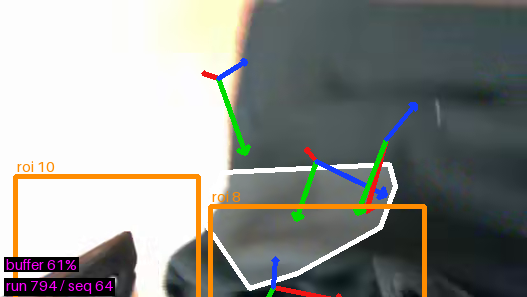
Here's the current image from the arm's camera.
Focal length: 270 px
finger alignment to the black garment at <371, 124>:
Right: 5.8 cm and up: 2.4 cm
